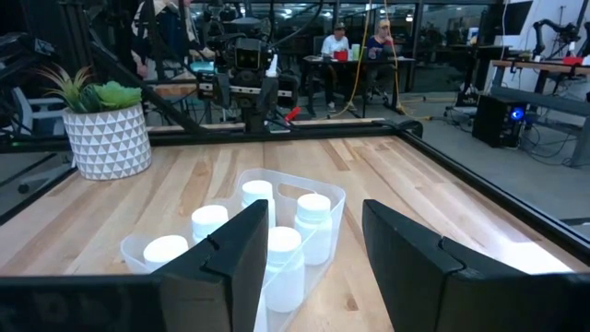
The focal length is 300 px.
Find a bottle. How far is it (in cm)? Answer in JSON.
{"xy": [320, 231], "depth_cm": 28.4}
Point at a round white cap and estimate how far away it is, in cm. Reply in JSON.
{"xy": [314, 204], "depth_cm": 31.8}
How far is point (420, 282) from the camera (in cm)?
6.8
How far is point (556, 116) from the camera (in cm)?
303.3
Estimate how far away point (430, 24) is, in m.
4.048
